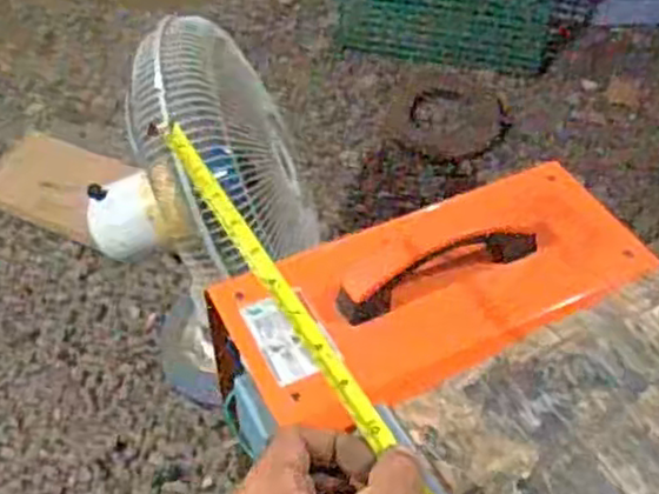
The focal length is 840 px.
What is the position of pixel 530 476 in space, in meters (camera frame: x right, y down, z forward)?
(0.098, 0.113, 0.411)

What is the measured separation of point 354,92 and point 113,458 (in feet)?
2.855

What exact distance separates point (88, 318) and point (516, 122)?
37.21 inches

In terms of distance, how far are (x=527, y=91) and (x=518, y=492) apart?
1.482m

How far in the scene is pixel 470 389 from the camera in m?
0.440

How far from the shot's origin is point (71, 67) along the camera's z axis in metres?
1.824

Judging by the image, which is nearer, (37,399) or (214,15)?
(37,399)

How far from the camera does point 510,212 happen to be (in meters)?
0.825

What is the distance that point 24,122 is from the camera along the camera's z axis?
67.56 inches

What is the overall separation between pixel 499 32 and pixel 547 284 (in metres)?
1.154

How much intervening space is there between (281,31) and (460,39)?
0.403 meters

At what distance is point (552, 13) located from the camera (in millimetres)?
1790

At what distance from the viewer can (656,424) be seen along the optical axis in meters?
0.428

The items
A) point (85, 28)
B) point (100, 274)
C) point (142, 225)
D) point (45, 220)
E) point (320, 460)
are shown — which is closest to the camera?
point (320, 460)

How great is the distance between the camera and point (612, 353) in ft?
1.489

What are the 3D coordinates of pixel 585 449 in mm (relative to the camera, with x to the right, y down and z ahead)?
(128, 102, 420)

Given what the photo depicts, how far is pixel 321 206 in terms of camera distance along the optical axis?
5.165 ft

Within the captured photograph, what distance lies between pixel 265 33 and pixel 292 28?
65mm

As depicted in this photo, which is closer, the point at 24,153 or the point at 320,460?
the point at 320,460

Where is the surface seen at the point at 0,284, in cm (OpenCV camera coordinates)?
(-57.0, 6.4, 146.4)

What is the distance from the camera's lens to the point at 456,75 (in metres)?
1.788

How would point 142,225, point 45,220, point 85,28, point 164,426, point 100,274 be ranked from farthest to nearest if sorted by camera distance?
point 85,28, point 45,220, point 100,274, point 164,426, point 142,225

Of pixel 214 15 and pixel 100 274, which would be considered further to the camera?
pixel 214 15
